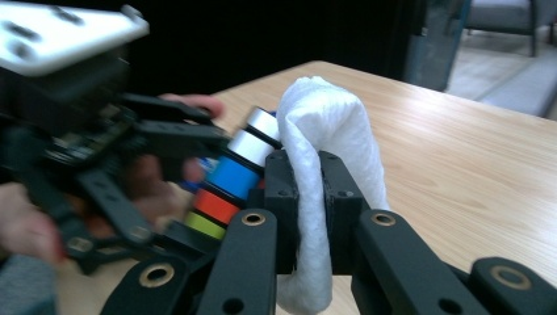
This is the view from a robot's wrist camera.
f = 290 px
The surface at (191, 253) and the surface at (357, 26) differ in depth, and the closer of them is the surface at (191, 253).
Of the surface at (300, 172) and the surface at (545, 210), the more remote from the camera is the surface at (545, 210).
distance from the surface at (80, 160) to the surface at (135, 197) is roughly six centimetres
